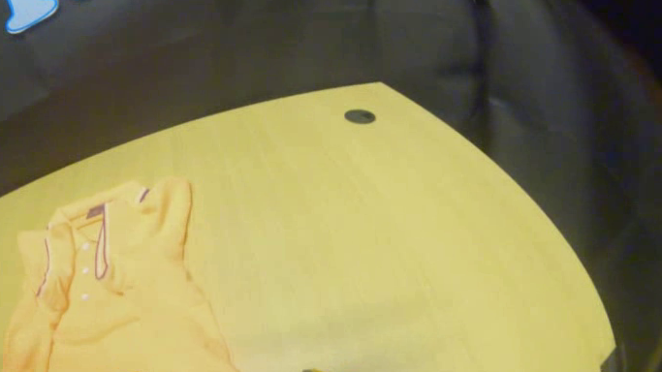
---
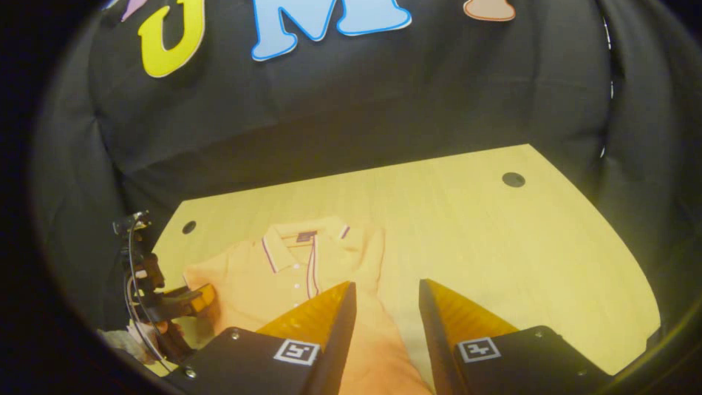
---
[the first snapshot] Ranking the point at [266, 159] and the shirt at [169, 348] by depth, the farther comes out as the point at [266, 159].
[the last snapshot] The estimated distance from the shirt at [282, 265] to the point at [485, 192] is 44.1 cm.
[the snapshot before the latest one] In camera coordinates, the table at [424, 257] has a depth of 31.2 cm.
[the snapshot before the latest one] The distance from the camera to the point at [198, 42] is 49.8 cm.
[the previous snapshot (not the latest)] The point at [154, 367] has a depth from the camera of 18.9 cm.
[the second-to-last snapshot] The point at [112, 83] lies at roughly 45.7 cm from the camera.
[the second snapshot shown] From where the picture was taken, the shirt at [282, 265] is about 40.3 cm away.
